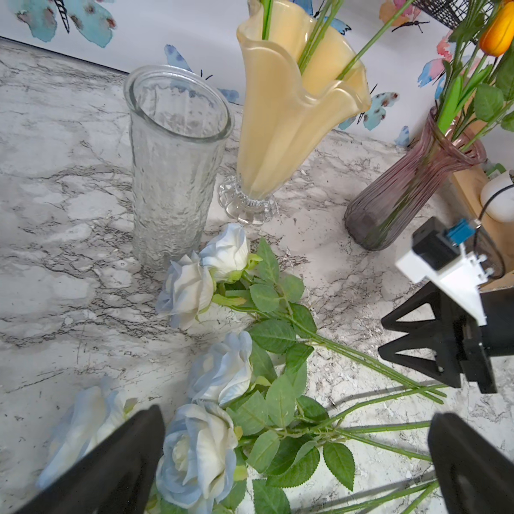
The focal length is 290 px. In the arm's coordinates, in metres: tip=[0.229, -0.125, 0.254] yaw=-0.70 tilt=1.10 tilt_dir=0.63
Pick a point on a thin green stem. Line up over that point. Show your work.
Thin green stem: at (344, 432)
Spot straight below the gripper: (204, 447)
Offset right in the image: about 0.167 m
Offset up in the image: about 0.018 m
Image right, in the arm's axes = (cos(yaw), sin(yaw)) = (cos(-0.70), sin(-0.70)) = (0.765, -0.644)
Image up, in the arm's axes = (-sin(yaw), cos(yaw)) = (0.644, 0.765)
Move = offset right * image right + offset up * image up = 0.167 * (0.765, -0.644) + 0.018 * (0.644, 0.765) = (0.139, -0.094) m
Target = tip + move = (0.229, -0.125) + (0.139, -0.094) = (0.368, -0.219) m
Length of the move = sqrt(0.139^2 + (-0.094)^2) = 0.168 m
Lined up to begin with (within 0.02 m)? 0.168 >= 0.02, so no
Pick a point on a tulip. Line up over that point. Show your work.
Tulip: at (495, 41)
Spot straight below the gripper: (204, 447)
Offset right in the image: about 0.229 m
Offset up in the image: about 0.374 m
Image right, in the arm's axes = (cos(yaw), sin(yaw)) = (cos(-0.70), sin(-0.70)) = (0.765, -0.644)
Image up, in the arm's axes = (-sin(yaw), cos(yaw)) = (0.644, 0.765)
Move = offset right * image right + offset up * image up = 0.229 * (0.765, -0.644) + 0.374 * (0.644, 0.765) = (0.416, 0.139) m
Target = tip + move = (0.229, -0.125) + (0.416, 0.139) = (0.645, 0.014) m
Length of the move = sqrt(0.416^2 + 0.139^2) = 0.439 m
Lined up to begin with (within 0.02 m)? 0.439 >= 0.02, so no
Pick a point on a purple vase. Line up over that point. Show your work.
Purple vase: at (389, 202)
Spot straight below the gripper: (204, 447)
Offset right in the image: about 0.217 m
Offset up in the image: about 0.295 m
Image right, in the arm's axes = (cos(yaw), sin(yaw)) = (cos(-0.70), sin(-0.70)) = (0.765, -0.644)
Image up, in the arm's axes = (-sin(yaw), cos(yaw)) = (0.644, 0.765)
Move = offset right * image right + offset up * image up = 0.217 * (0.765, -0.644) + 0.295 * (0.644, 0.765) = (0.356, 0.086) m
Target = tip + move = (0.229, -0.125) + (0.356, 0.086) = (0.585, -0.039) m
Length of the move = sqrt(0.356^2 + 0.086^2) = 0.366 m
Lined up to begin with (within 0.02 m)? 0.366 >= 0.02, so no
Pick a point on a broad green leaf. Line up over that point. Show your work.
Broad green leaf: at (338, 457)
Spot straight below the gripper: (204, 447)
Offset right in the image: about 0.148 m
Offset up in the image: about -0.005 m
Image right, in the arm's axes = (cos(yaw), sin(yaw)) = (cos(-0.70), sin(-0.70)) = (0.765, -0.644)
Image up, in the arm's axes = (-sin(yaw), cos(yaw)) = (0.644, 0.765)
Move = offset right * image right + offset up * image up = 0.148 * (0.765, -0.644) + (-0.005) * (0.644, 0.765) = (0.110, -0.099) m
Target = tip + move = (0.229, -0.125) + (0.110, -0.099) = (0.339, -0.224) m
Length of the move = sqrt(0.110^2 + (-0.099)^2) = 0.148 m
Lined up to begin with (within 0.02 m)? 0.148 >= 0.02, so no
